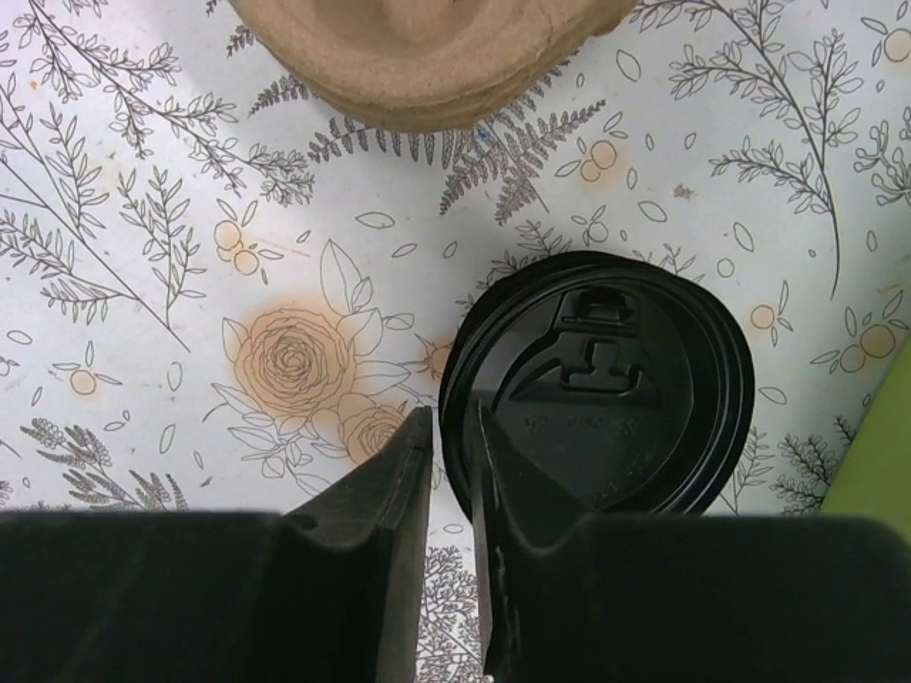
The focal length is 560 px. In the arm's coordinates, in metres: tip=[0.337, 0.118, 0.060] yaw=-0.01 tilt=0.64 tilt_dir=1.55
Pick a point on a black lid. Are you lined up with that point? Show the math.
Black lid: at (598, 386)
Spot straight below the gripper: (451, 401)
Gap right in the picture ≈ 0.045 m
Gap up in the picture ≈ 0.001 m
Picture right, in the arm's axes = (cos(yaw), sin(yaw)) = (cos(-0.01), sin(-0.01)) = (1.000, -0.010)
Picture up, in the arm's axes = (-sin(yaw), cos(yaw)) = (0.010, 1.000)
Move = gap right · picture right + gap up · picture up = 0.045 · (1.000, -0.010) + 0.001 · (0.010, 1.000) = (0.045, 0.001) m
New position = tip + move = (0.337, 0.118) + (0.045, 0.001) = (0.382, 0.119) m
Length of the move = √(0.045² + 0.001²) = 0.045 m
Lined up (within 0.02 m)? 0.045 ≥ 0.02, so no
